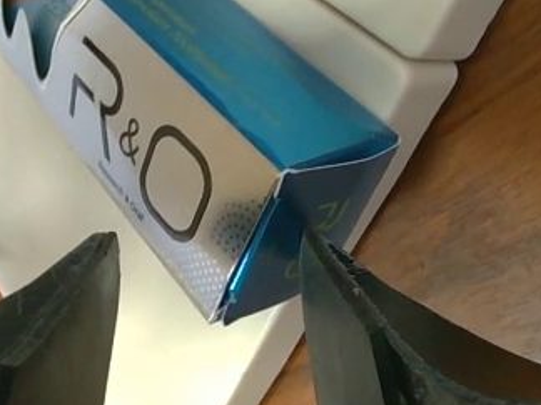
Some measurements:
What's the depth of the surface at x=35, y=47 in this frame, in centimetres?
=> Estimated at 18.9 centimetres.
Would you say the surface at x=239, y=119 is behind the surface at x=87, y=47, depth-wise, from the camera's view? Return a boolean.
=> false
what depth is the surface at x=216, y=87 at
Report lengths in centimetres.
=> 14.9 centimetres or so.
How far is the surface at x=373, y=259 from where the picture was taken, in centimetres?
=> Approximately 20.3 centimetres.
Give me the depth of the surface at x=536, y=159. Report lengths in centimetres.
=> That's 16.4 centimetres.
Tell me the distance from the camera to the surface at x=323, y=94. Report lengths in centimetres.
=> Around 16.1 centimetres.
